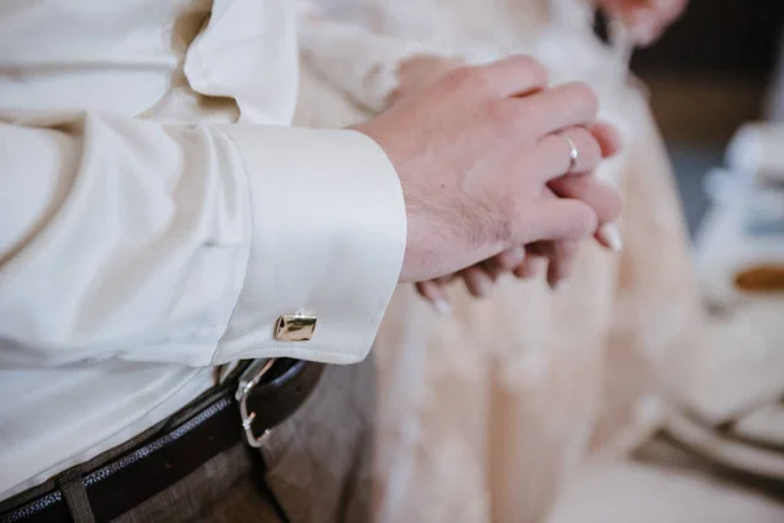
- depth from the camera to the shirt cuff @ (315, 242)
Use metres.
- 0.538 m
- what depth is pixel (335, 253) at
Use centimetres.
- 54.5 cm
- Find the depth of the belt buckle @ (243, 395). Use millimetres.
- 583 mm
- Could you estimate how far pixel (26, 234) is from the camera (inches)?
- 19.5 in
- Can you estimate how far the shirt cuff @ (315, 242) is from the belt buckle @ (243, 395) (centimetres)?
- 9.4 cm
